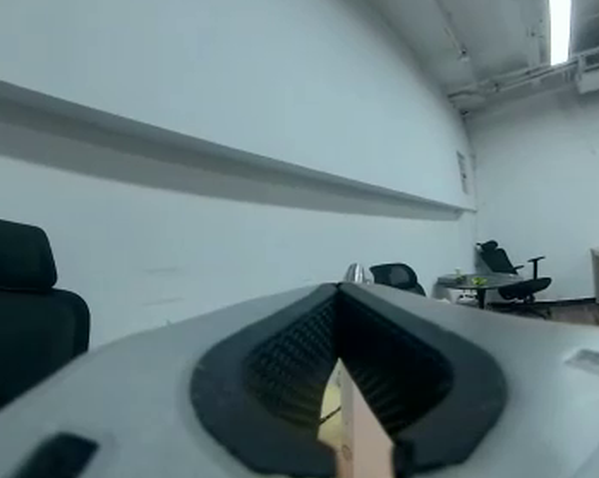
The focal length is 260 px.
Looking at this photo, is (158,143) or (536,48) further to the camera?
(536,48)

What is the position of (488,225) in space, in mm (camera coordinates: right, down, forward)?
(2634, -53, 3169)

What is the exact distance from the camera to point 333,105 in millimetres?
1172

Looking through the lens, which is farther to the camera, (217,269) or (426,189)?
(426,189)

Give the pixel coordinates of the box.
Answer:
(364, 446)

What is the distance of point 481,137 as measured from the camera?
3.125 meters

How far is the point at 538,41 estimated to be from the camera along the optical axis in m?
1.520

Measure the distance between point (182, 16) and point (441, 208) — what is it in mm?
2749

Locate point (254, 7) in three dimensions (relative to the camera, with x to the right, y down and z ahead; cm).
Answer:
(-22.4, -96.5, 81.8)

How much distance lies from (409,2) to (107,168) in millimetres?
2377

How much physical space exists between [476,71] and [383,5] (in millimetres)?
1837

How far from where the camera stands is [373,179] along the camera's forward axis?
1.391 m

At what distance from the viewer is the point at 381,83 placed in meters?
1.528

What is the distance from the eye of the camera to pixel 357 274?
2.216ft

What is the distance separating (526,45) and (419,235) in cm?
252.8

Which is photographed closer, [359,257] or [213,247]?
[213,247]

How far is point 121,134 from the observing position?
2.314 ft

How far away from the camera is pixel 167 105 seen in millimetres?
662
